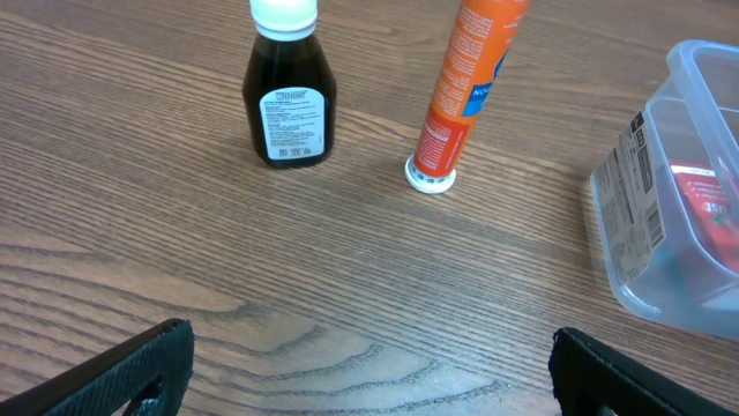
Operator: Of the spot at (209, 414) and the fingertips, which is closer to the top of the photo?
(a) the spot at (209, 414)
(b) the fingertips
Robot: (b)
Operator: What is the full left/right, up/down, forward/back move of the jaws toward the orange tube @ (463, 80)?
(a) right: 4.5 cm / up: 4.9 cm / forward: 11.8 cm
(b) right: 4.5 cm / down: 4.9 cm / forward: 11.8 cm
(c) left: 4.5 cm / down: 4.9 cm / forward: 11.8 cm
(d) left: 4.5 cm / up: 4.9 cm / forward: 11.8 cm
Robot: (a)
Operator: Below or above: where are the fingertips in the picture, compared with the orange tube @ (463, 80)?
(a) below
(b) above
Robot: (a)
